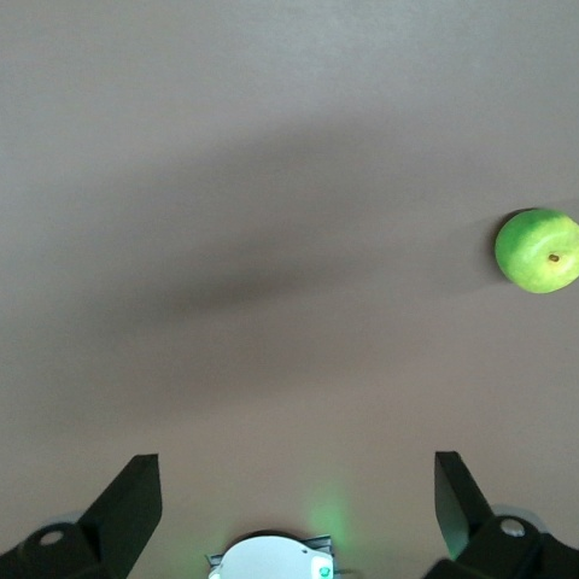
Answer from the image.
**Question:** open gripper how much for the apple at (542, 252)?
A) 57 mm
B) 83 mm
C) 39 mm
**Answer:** B) 83 mm

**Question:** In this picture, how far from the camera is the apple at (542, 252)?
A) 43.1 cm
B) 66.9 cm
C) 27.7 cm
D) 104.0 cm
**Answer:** A) 43.1 cm

